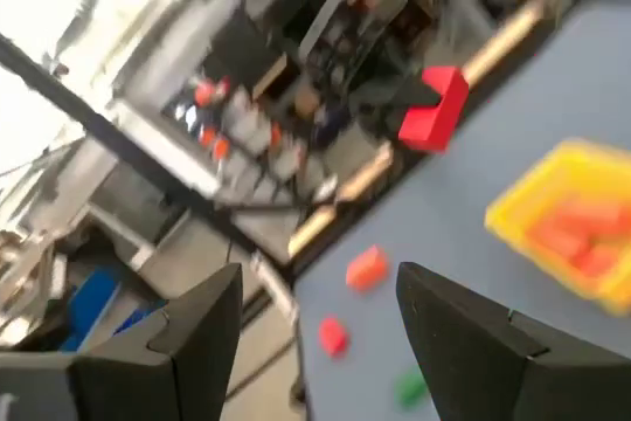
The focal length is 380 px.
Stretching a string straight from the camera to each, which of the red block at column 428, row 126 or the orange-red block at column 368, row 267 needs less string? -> the red block
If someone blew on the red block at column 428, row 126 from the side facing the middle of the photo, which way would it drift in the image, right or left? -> right
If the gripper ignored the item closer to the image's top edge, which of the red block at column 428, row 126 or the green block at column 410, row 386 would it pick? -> the green block
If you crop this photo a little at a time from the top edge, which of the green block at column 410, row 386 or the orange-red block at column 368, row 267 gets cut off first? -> the orange-red block
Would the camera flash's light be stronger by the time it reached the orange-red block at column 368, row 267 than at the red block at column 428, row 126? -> no
